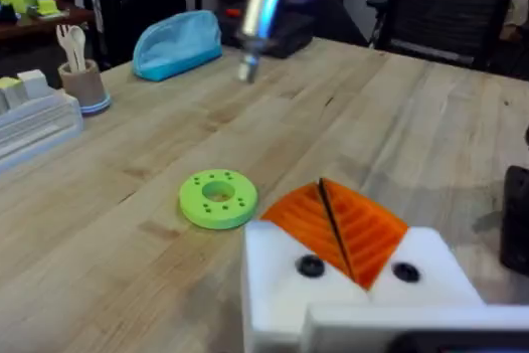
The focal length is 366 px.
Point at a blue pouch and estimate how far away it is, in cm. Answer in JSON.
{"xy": [175, 41], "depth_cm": 71.3}
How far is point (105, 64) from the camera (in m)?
2.712
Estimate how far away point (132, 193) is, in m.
0.440
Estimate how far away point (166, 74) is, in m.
0.702
